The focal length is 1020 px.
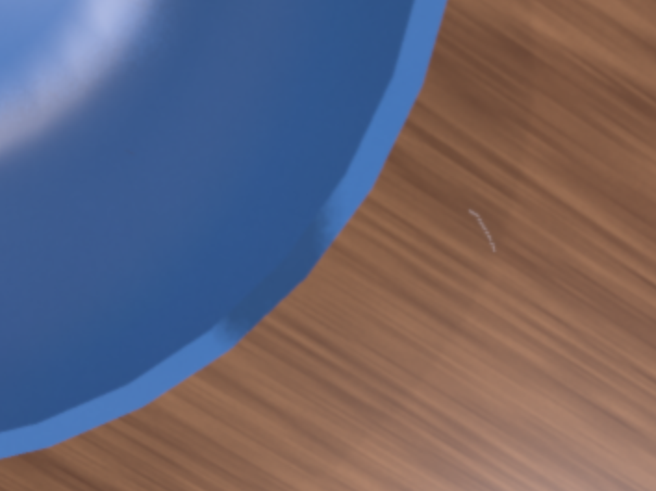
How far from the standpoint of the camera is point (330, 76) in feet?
0.35

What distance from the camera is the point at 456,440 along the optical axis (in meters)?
0.14

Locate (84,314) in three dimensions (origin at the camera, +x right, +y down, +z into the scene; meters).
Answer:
(-0.028, 0.008, 0.119)

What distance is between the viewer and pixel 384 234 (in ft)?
0.44

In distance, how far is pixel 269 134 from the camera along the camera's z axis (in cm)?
11.3

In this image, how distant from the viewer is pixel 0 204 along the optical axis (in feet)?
0.41

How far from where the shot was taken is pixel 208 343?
109 mm

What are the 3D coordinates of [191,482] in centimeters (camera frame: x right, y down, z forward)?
(-1.9, 3.3, 14.6)

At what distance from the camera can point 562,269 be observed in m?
0.13

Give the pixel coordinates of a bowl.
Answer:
[75,65]

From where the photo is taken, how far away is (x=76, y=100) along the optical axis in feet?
0.41
